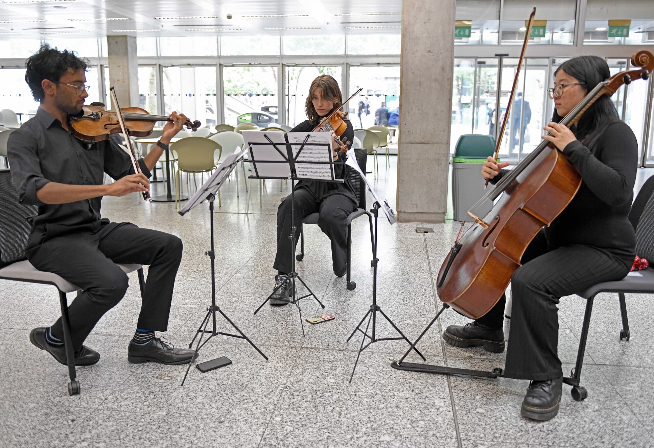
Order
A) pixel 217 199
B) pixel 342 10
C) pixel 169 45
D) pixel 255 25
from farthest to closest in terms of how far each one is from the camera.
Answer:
pixel 169 45 → pixel 255 25 → pixel 342 10 → pixel 217 199

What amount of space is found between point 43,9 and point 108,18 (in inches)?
47.0

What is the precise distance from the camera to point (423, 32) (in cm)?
477

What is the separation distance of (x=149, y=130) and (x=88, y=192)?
1.82 feet

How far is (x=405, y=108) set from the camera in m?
4.89

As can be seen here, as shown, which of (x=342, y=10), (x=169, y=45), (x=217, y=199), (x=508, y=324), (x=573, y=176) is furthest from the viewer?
(x=169, y=45)

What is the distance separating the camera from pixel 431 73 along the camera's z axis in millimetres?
4812

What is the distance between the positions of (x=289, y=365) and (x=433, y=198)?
313cm

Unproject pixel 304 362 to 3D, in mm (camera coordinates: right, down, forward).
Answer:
(-99, 611, 2307)

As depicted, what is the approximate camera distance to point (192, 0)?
28.8 ft

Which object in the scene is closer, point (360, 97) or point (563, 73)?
point (563, 73)

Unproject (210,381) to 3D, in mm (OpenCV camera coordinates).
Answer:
(-474, 645, 2135)

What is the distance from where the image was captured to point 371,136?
8328mm

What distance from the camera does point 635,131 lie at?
9570 millimetres

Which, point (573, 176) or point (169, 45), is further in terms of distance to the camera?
point (169, 45)

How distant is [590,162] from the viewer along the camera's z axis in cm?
178

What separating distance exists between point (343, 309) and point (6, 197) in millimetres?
1708

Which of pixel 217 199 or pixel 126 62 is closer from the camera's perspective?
pixel 217 199

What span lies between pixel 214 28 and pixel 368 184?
10857 millimetres

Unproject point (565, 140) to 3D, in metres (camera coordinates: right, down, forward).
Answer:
(0.83, -0.29, 1.83)

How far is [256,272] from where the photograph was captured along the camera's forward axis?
355 cm

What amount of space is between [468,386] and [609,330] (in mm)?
1012

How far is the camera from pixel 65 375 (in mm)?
2178
